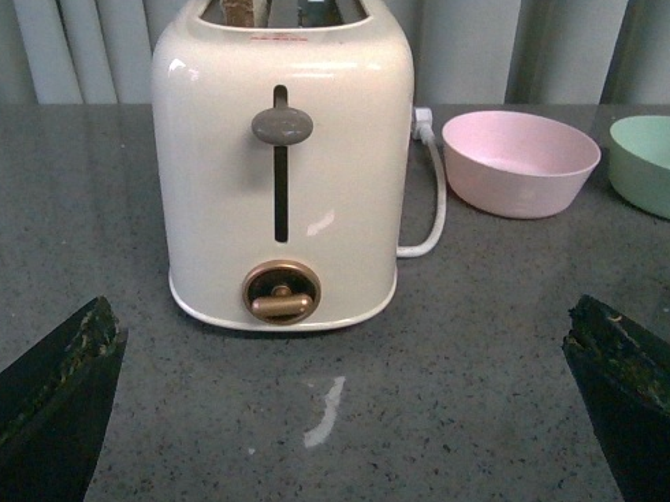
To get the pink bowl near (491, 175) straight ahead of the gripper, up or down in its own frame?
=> down
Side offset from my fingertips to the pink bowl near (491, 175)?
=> right by 14.0cm
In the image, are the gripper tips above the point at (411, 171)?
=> nope
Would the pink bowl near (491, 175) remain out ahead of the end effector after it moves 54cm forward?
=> nope
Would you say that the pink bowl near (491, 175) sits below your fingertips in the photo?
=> nope
